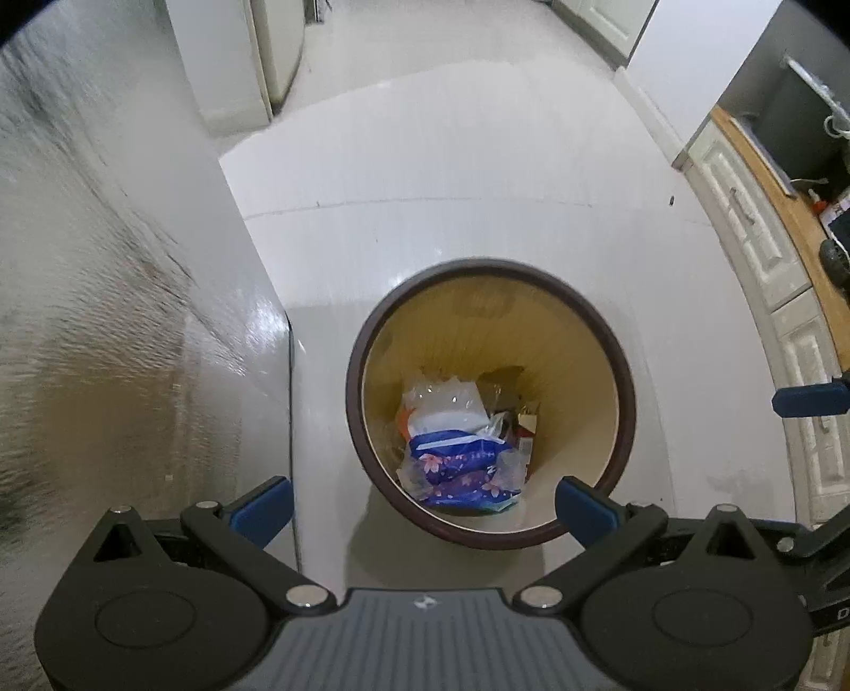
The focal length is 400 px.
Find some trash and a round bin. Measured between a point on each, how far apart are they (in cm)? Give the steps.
Trash: pixel (467, 452), depth ≈ 40.6 cm
Round bin: pixel (467, 318), depth ≈ 41.0 cm
Difference in the image plane ≈ 13.9 cm
Depth difference = 41.0 − 40.6 = 0.4 cm
Straight-line distance = √(difference in the image plane² + depth difference²) = √(13.9² + 0.4²) = 13.9 cm
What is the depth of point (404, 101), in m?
0.77
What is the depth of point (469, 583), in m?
0.49
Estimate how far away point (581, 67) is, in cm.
94.5
